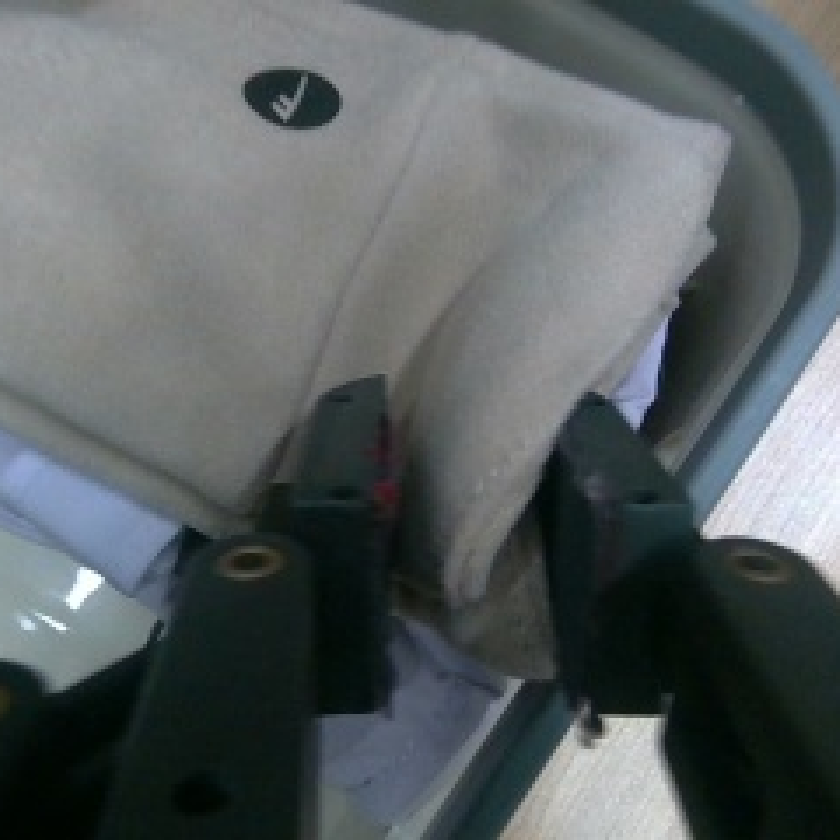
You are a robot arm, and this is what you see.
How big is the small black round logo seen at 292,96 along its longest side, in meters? 0.015
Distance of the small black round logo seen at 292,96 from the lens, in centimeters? 11.6
